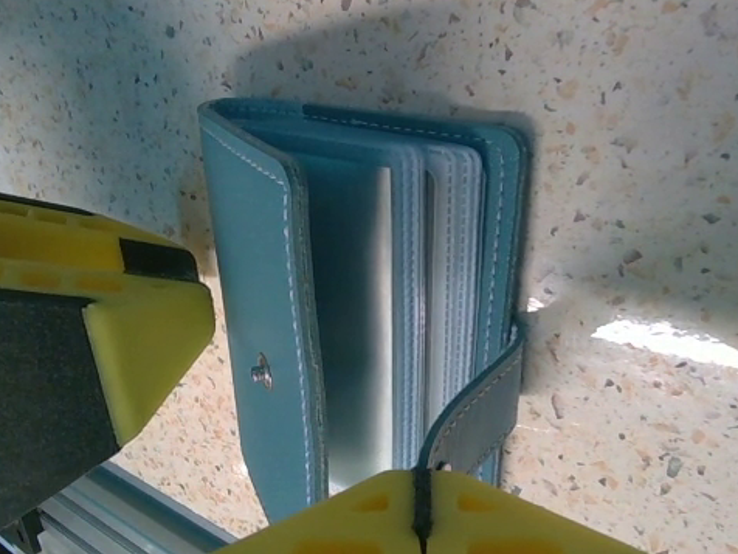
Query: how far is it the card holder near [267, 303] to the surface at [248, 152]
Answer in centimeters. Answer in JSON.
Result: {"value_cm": 3.3}
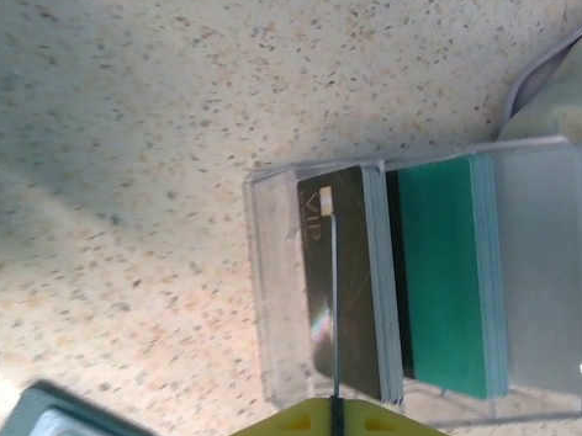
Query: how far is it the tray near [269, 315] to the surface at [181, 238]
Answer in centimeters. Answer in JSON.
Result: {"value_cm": 5.3}
